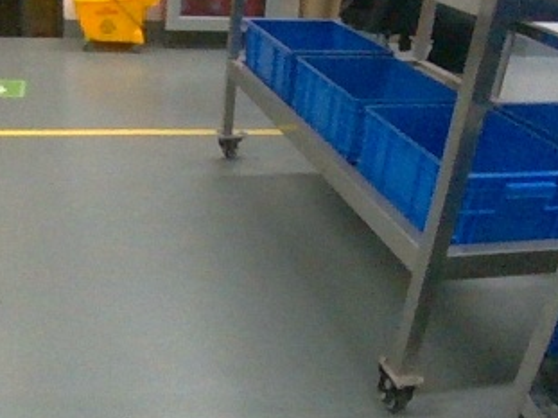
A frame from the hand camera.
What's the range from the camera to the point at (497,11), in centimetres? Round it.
~126cm
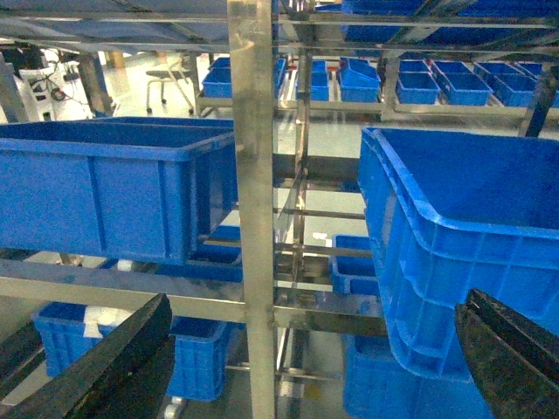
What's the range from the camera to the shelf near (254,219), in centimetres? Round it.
~39cm
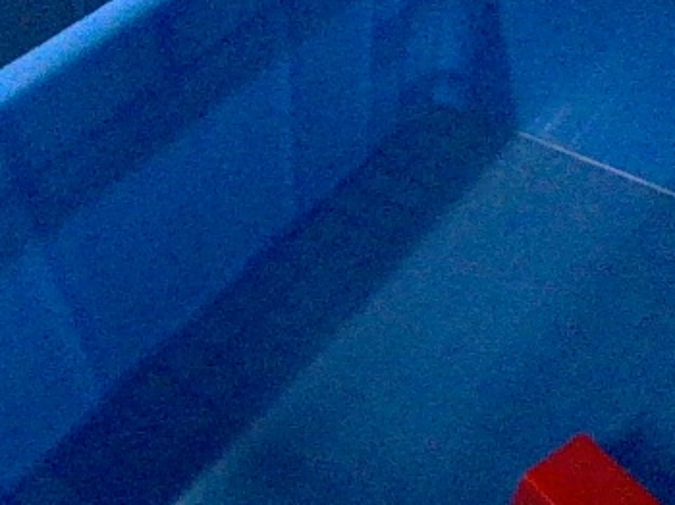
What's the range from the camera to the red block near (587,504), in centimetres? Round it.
~28cm
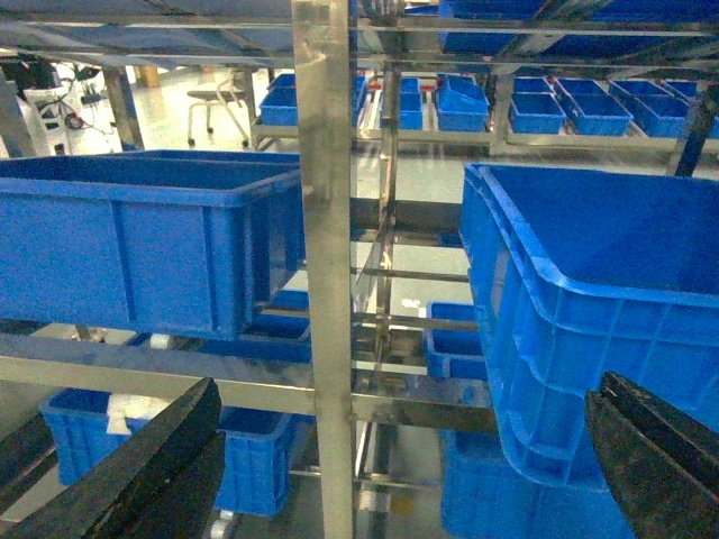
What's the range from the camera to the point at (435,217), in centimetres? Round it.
~112cm
